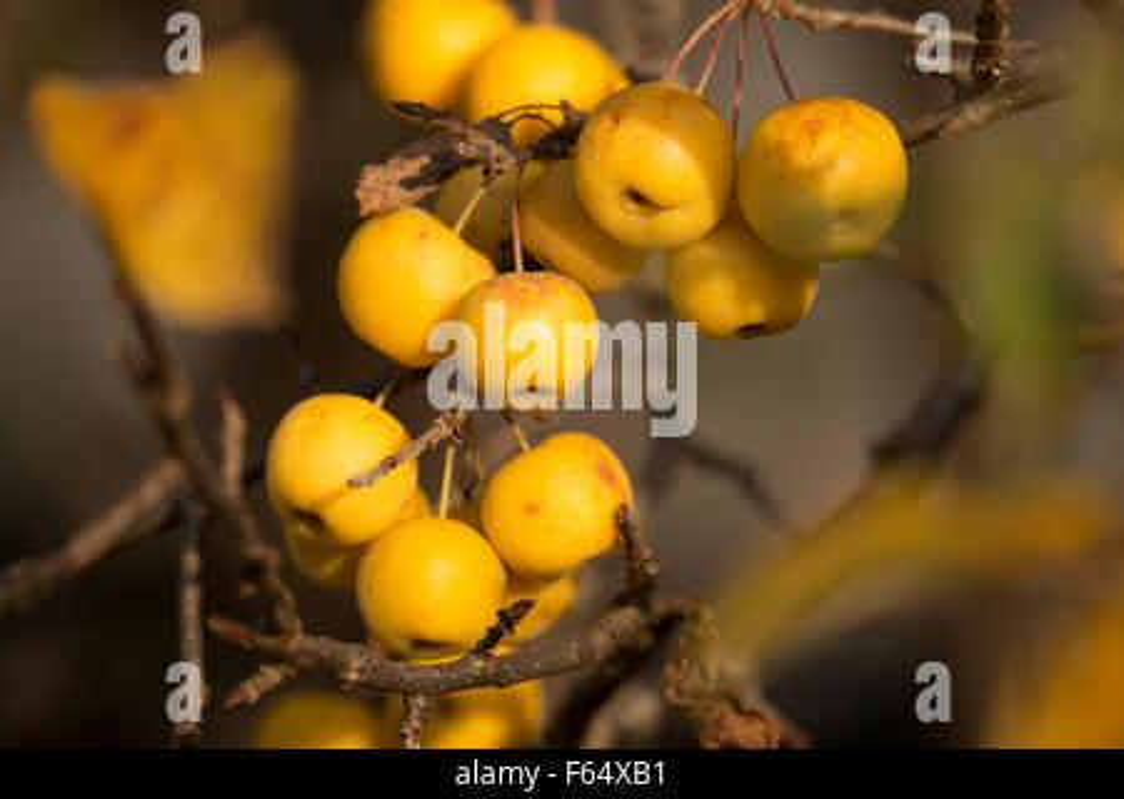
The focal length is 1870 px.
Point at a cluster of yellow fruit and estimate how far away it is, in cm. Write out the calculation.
Position in the image: (440, 553)
Edges: (268, 470), (575, 593)
Size in pixels = sqrt((575 - 268)^2 + (593 - 470)^2) = 331 px
Actual size: about 5.4 cm
Distance = focal length * actual size / size in pixels = 1870 * 5.4 / 331 = 30.5 cm
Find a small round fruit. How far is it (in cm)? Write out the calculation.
Position in the image: (823, 178)
Edges: (743, 210), (900, 146)
Size in pixels = sqrt((900 - 743)^2 + (210 - 146)^2) = 170 px
Actual size: about 2.5 cm
Distance = focal length * actual size / size in pixels = 1870 * 2.5 / 170 = 27.5 cm
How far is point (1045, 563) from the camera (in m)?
0.227
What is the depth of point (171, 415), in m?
0.219
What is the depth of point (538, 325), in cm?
28.5
